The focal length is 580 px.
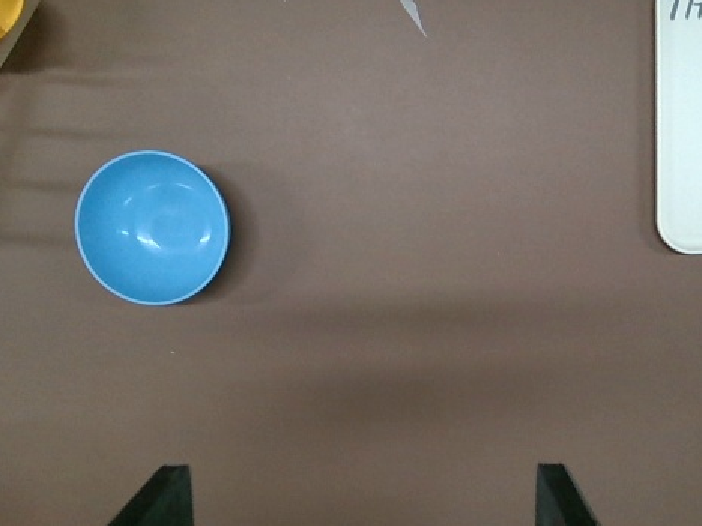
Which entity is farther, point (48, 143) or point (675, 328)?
point (48, 143)

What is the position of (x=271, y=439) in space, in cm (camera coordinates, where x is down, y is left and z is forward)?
(17.5, 7.8, 58.8)

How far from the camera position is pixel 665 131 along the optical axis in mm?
515

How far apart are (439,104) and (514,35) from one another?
0.09 metres

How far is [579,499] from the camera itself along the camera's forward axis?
125 millimetres

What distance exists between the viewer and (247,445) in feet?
1.94

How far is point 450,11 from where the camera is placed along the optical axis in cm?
52.7

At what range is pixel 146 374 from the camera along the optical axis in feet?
1.95

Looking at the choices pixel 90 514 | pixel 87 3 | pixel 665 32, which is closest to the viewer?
pixel 665 32

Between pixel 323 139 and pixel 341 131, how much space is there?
0.060 feet

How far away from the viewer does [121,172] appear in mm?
532

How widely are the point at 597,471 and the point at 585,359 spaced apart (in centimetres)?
11.5

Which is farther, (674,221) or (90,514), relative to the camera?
(90,514)

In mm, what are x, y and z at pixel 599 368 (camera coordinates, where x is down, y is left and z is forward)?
(103, -241, 548)

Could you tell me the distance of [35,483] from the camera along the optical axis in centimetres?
61.8

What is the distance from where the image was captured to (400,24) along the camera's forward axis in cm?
53.2

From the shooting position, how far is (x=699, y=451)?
54.7 cm

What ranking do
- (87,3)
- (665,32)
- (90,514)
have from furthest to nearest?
1. (90,514)
2. (87,3)
3. (665,32)

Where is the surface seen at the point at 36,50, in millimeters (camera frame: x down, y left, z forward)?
(-200, 293, 568)

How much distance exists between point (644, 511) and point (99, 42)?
69.7 cm

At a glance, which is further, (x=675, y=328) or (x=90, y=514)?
(x=90, y=514)

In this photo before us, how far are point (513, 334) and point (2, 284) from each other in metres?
0.50

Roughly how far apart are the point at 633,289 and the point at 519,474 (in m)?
0.21
